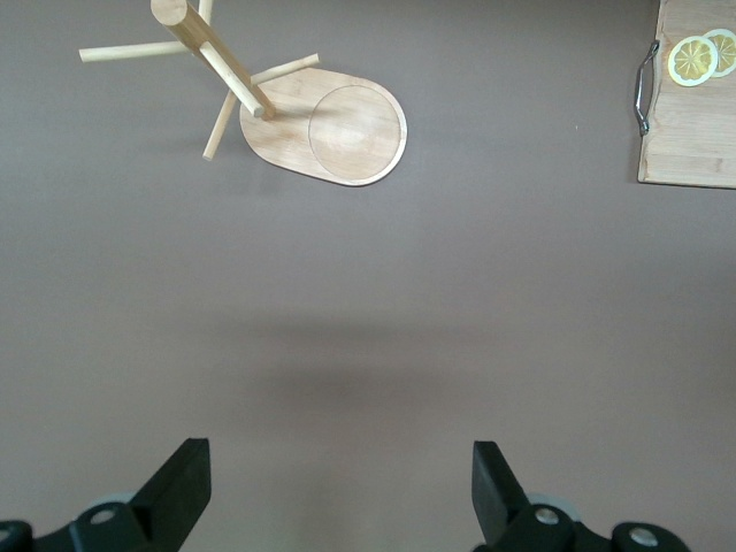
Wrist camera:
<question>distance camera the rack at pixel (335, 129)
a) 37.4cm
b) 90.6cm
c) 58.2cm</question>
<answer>c</answer>
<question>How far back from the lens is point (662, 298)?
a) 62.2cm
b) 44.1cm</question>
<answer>a</answer>
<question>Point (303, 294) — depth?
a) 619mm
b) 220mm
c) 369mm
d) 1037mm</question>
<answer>a</answer>
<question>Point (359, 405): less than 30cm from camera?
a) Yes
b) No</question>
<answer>b</answer>
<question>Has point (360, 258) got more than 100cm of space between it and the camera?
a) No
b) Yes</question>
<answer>a</answer>
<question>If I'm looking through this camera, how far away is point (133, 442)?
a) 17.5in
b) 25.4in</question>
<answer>b</answer>
